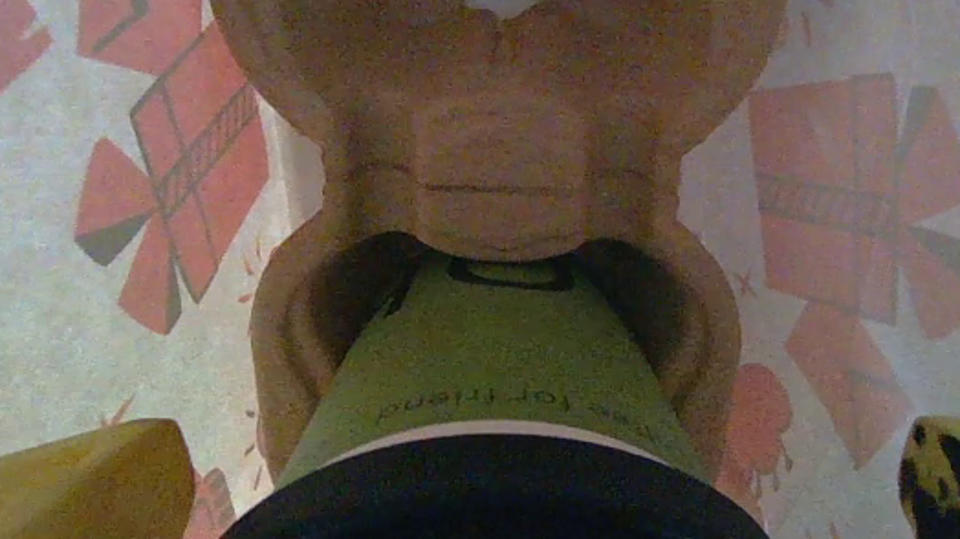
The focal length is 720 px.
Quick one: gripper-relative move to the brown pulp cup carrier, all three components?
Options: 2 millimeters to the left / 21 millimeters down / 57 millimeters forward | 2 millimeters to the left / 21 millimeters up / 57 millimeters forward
2 millimeters to the left / 21 millimeters up / 57 millimeters forward
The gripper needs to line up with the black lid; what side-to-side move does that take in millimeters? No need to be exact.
7 millimeters to the left
